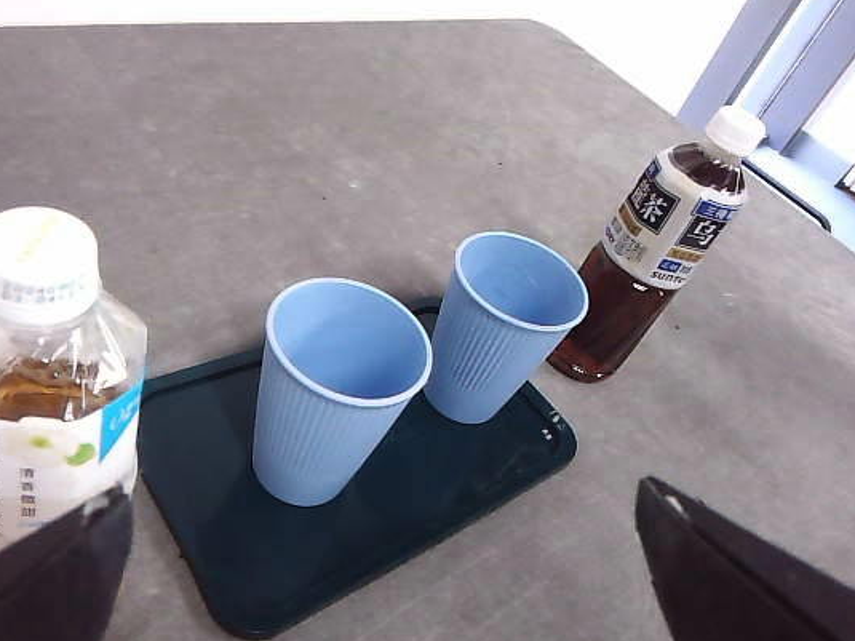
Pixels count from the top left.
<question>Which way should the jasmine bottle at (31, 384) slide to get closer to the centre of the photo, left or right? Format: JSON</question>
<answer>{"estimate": "right"}</answer>
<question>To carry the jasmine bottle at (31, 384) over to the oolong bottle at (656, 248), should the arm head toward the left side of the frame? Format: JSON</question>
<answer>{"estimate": "no"}</answer>
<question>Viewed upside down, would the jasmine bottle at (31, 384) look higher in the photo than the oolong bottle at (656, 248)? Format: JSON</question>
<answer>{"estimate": "yes"}</answer>
